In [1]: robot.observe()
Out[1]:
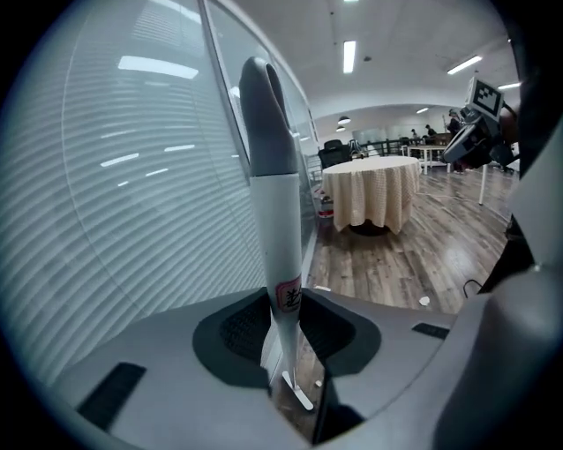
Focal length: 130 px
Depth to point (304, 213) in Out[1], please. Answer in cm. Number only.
131.9
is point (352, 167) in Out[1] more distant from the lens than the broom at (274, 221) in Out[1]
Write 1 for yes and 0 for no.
1
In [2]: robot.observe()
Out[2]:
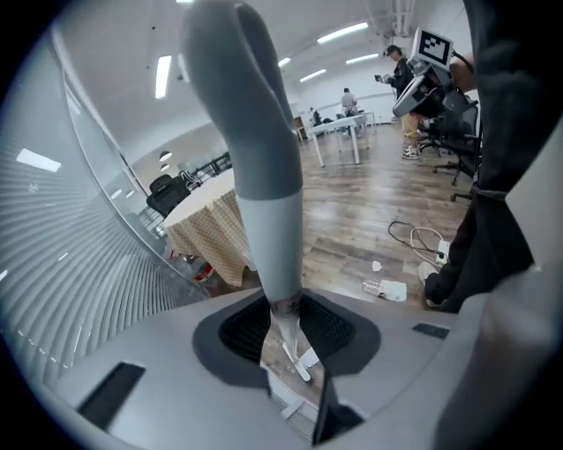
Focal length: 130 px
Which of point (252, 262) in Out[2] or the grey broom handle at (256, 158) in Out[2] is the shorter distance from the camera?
grey broom handle at (256, 158) in Out[2]
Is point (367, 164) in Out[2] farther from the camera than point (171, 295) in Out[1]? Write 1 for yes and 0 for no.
1
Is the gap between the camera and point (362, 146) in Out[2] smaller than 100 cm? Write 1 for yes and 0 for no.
0
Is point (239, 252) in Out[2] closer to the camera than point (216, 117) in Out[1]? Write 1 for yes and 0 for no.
0
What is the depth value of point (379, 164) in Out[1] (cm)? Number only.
95.1
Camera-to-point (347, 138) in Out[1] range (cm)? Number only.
531.0
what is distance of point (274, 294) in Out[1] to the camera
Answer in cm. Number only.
8.5
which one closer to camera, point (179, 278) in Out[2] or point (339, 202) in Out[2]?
point (179, 278) in Out[2]
